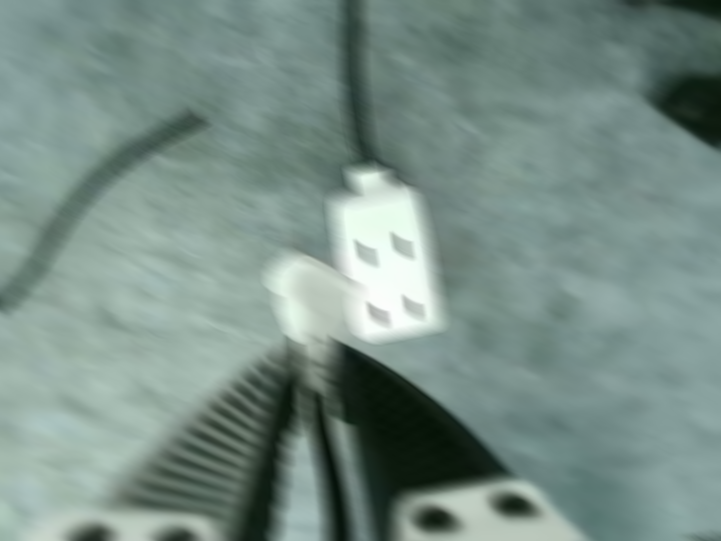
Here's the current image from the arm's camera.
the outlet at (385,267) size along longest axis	57 mm
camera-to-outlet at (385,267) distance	168 mm
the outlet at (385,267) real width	30 mm
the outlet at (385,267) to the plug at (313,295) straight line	38 mm
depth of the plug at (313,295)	137 mm
